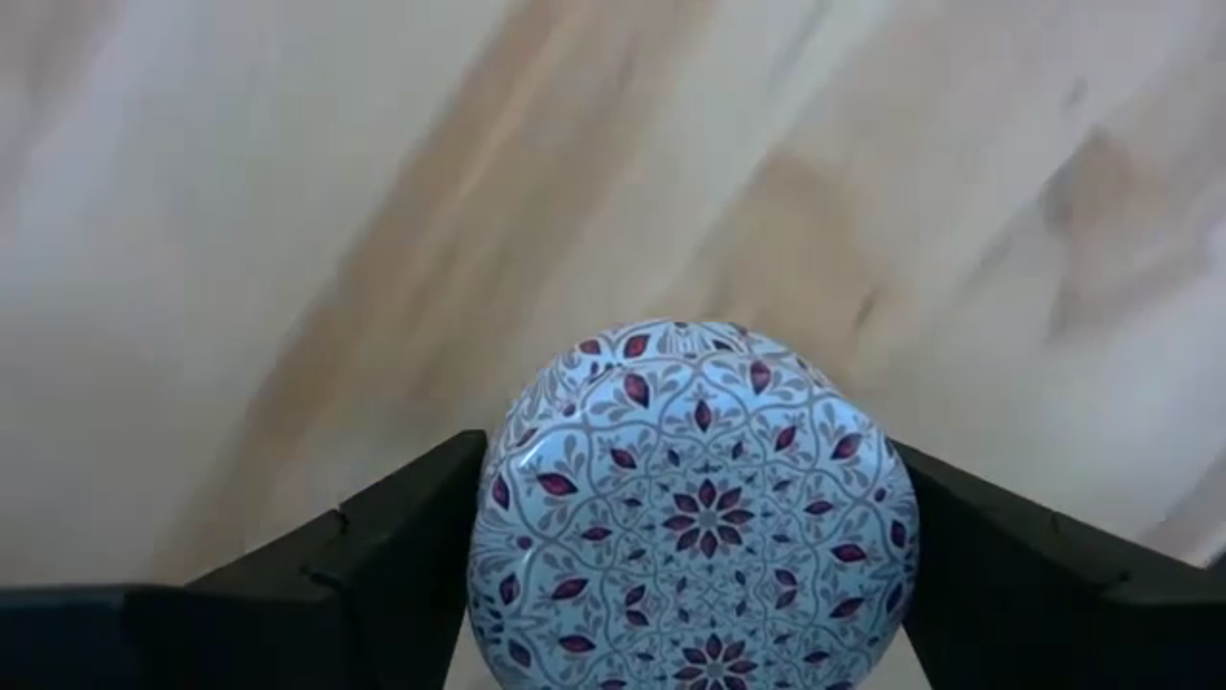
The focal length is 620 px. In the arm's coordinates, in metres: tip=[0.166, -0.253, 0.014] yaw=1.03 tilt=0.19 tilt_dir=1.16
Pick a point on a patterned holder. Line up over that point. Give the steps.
Patterned holder: at (694, 503)
Going straight down, the gripper lands at: (675, 460)
Error right in the picture ≈ -0.004 m
Error up in the picture ≈ 0.007 m, ignoring height (the point only appears below the landing spot because of the viewpoint)
Picture right, in the arm's axes = (cos(yaw), sin(yaw)) = (cos(1.03), sin(1.03)) = (0.515, 0.857)
Picture up, in the arm's axes = (-sin(yaw), cos(yaw)) = (-0.857, 0.515)
Move = error right × picture right + error up × picture up = -0.004 × (0.515, 0.857) + 0.007 × (-0.857, 0.515) = (-0.008, 0.000) m
Goal = tip + move = (0.166, -0.253) + (-0.008, 0.000) = (0.158, -0.253) m
Distance to move = √((-0.008)² + 0.000²) = 0.008 m
Lined up before moving (within 0.02 m)? 0.008 < 0.02, so yes
